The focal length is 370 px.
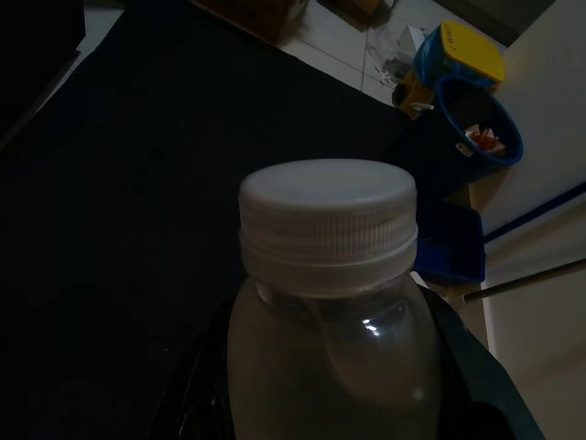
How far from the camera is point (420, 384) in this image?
0.069 meters

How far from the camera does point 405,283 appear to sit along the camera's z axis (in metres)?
0.071

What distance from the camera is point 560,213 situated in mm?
489

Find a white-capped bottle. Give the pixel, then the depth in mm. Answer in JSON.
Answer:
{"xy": [326, 275], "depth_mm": 61}

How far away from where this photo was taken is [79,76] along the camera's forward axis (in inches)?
18.36

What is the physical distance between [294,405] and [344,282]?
2.5 centimetres

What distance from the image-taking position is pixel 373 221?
0.062 m

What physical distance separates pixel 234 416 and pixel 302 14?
34.83 inches

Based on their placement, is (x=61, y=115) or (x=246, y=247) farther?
(x=61, y=115)

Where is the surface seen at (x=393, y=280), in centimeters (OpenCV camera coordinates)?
(1.8, 1.1, 6.7)

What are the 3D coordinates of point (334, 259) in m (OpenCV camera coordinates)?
(0.006, 0.007, 0.061)

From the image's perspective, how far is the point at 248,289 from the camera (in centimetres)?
7.3

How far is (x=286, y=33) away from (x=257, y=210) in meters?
0.794

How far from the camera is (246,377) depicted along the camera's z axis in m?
0.070

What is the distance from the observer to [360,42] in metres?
0.842

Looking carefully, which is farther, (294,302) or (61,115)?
(61,115)
